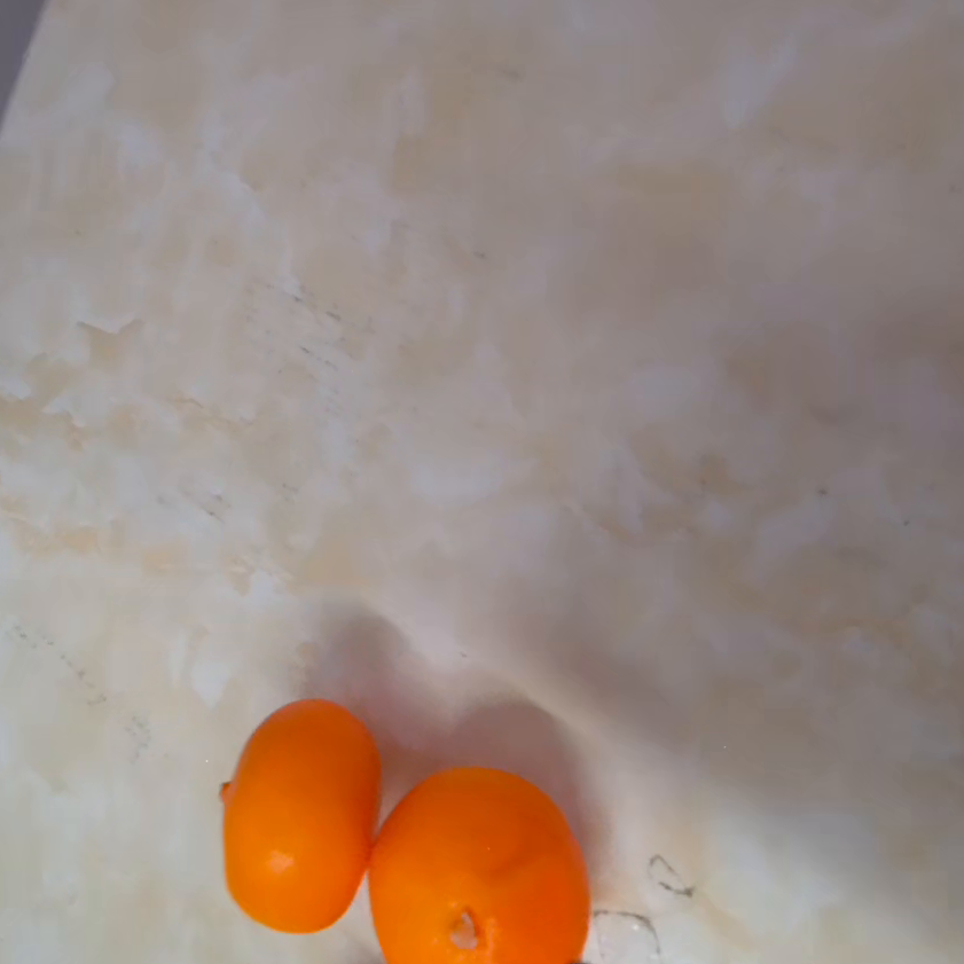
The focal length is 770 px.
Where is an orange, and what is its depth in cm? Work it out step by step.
Position in the image: (476, 879)
Edges: (370, 896), (588, 896)
Span in pixels = 588 - 370 = 218 px
Real span ≈ 4.1 cm
Distance from the camera = focal length × real span / span in pixels = 770 × 4.1 / 218 = 14.5 cm
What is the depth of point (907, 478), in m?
0.14
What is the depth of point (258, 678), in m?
0.20
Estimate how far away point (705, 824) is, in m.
0.15
